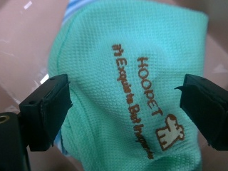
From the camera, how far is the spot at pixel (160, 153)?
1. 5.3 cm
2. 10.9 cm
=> 2
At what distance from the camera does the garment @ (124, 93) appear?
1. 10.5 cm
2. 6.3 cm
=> 1
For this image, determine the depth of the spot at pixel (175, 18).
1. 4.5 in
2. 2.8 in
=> 1
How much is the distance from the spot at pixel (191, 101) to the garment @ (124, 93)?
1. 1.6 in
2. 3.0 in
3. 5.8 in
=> 1
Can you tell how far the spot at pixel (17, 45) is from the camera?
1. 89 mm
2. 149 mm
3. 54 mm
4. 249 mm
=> 2
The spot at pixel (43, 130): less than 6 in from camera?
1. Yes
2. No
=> 1
